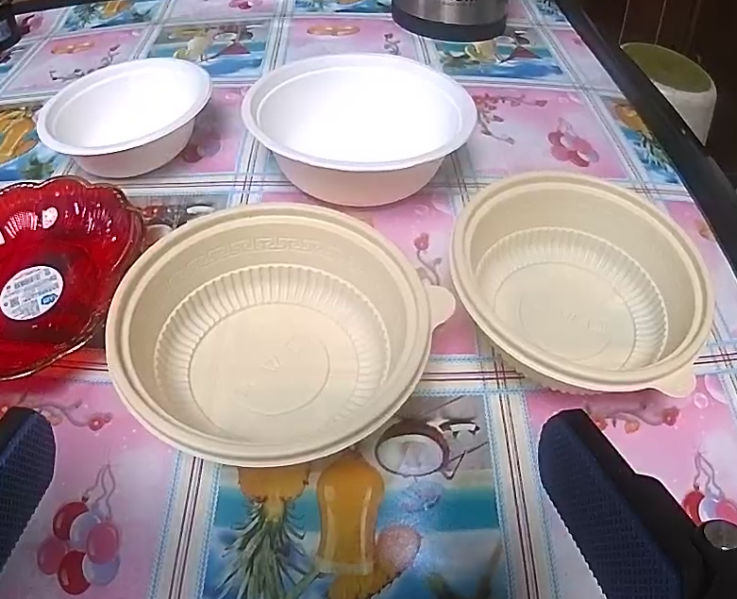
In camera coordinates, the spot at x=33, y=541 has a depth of 21.4 cm.
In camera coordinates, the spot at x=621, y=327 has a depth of 31.2 cm.
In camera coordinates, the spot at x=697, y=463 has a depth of 25.4 cm.
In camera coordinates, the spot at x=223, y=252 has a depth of 29.8 cm.
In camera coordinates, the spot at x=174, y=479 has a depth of 24.6 cm.
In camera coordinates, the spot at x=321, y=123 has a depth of 39.6 cm.
